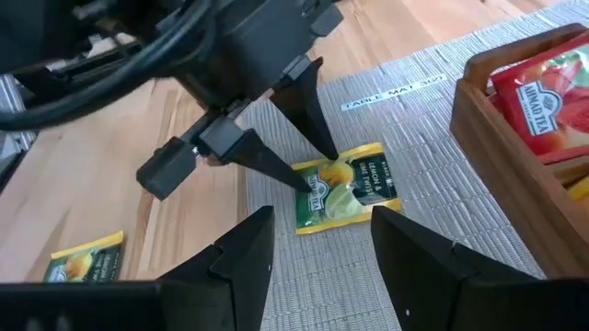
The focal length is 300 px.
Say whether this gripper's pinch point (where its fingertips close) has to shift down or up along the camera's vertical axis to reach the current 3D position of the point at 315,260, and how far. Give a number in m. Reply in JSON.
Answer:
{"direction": "down", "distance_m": 0.047}

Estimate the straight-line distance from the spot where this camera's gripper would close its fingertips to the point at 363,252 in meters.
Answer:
0.101

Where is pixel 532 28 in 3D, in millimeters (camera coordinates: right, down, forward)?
(220, -130, 280)

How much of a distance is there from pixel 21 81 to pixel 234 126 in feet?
1.469

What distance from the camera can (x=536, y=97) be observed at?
172 millimetres

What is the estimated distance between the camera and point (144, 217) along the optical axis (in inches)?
10.73

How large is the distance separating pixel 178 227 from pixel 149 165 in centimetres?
8.0

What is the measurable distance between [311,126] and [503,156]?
13.2 cm

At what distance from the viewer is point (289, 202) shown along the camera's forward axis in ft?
0.777

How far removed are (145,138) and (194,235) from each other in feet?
0.549

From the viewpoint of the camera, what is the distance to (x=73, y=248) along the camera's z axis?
27.2 centimetres

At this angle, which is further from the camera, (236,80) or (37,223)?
(37,223)

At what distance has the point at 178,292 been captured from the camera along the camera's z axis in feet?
0.122

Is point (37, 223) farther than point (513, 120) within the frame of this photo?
Yes

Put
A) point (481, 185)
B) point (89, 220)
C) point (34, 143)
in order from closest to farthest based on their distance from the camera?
point (481, 185) → point (89, 220) → point (34, 143)

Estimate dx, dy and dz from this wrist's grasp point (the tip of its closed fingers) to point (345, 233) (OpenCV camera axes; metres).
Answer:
(0.021, 0.029, 0.099)

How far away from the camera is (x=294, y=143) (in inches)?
10.80

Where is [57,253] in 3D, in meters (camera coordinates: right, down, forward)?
(-0.227, 0.082, 0.275)

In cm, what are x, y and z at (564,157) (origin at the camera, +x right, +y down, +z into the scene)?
(13.9, -0.4, 15.5)

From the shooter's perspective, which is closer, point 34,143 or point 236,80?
point 236,80

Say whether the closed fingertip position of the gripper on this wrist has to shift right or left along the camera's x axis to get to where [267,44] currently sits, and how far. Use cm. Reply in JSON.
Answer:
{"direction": "left", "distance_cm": 2.8}

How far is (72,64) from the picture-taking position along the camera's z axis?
502 millimetres

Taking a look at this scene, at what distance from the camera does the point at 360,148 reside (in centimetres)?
24.8

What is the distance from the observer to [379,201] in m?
0.213

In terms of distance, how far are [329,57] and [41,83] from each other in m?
0.449

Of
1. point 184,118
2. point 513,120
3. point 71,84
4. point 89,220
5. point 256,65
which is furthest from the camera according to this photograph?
point 71,84

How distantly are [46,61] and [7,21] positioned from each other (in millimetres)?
17
